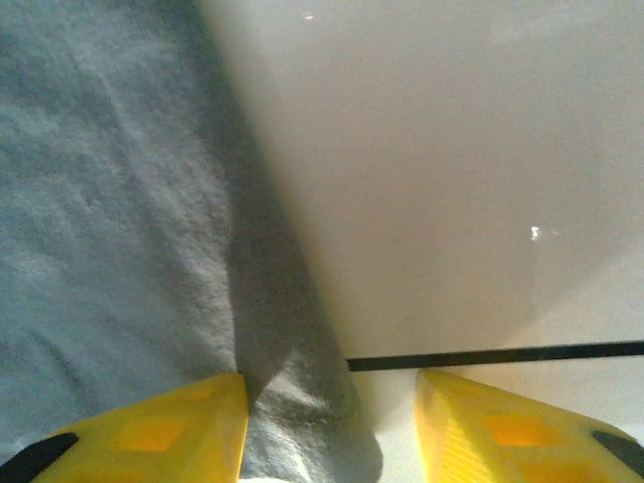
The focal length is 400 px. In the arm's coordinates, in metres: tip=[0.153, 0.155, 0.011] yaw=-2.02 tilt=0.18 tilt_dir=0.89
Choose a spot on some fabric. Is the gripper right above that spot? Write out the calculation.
Fabric: pixel (293, 404)
Going straight down, the gripper lands at: (331, 386)
Offset right in the image: about -0.009 m
Offset up in the image: about -0.007 m
Image right, in the arm's axes = (cos(yaw), sin(yaw)) = (cos(-2.02), sin(-2.02)) = (-0.434, -0.901)
Image up, in the arm's axes = (-sin(yaw), cos(yaw)) = (0.901, -0.434)
Move = offset right * image right + offset up * image up = -0.009 * (-0.434, -0.901) + (-0.007) * (0.901, -0.434) = (-0.002, 0.011) m
New position = tip + move = (0.153, 0.155) + (-0.002, 0.011) = (0.151, 0.166) m
Distance to move = sqrt((-0.002)^2 + 0.011^2) = 0.011 m
Lined up (within 0.02 m)? 0.011 < 0.02, so yes
